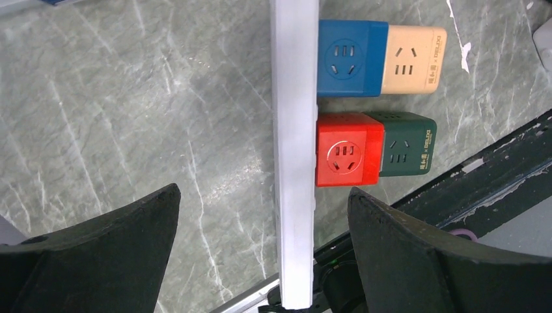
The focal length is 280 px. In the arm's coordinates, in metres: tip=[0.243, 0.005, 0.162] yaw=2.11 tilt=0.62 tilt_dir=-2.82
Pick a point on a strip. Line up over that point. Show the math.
Strip: at (294, 150)
Spot straight below the gripper: (247, 133)
Error right in the picture ≈ 0.034 m
Error up in the picture ≈ 0.002 m
Picture right, in the arm's axes = (cos(yaw), sin(yaw)) = (cos(2.11), sin(2.11)) = (-0.513, 0.858)
Picture up, in the arm's axes = (-sin(yaw), cos(yaw)) = (-0.858, -0.513)
Move = error right × picture right + error up × picture up = 0.034 × (-0.513, 0.858) + 0.002 × (-0.858, -0.513) = (-0.019, 0.028) m
Target = tip + move = (0.243, 0.005) + (-0.019, 0.028) = (0.224, 0.033) m
Distance to move = √((-0.019)² + 0.028²) = 0.034 m
Lined up already (within 0.02 m)? 0.034 ≥ 0.02, so no
